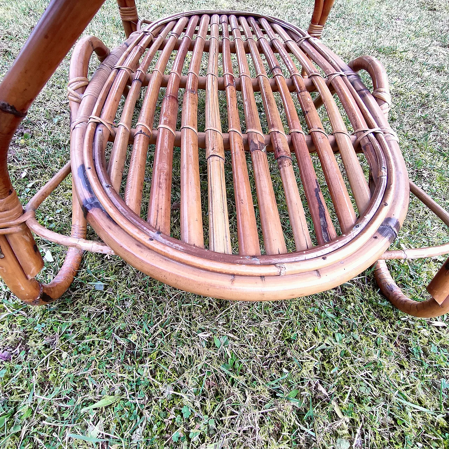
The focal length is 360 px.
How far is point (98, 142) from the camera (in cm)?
53.7
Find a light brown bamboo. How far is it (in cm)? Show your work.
Pixel: (238, 157)
Edges: (221, 15), (250, 254)
Apparent size = sqrt((250 - 221)^2 + (254 - 15)^2) = 241 px
Real size: about 37.2 cm
Distance = focal length * real size / apparent size = 360 * 37.2 / 241 = 55.6 cm
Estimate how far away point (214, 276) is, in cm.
43.2
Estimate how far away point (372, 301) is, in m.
0.678
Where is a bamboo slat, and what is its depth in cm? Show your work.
Pixel: (259, 153)
Edges: (232, 15), (277, 252)
Apparent size = sqrt((277 - 232)^2 + (252 - 15)^2) = 241 px
Real size: about 38.8 cm
Distance = focal length * real size / apparent size = 360 * 38.8 / 241 = 58.0 cm
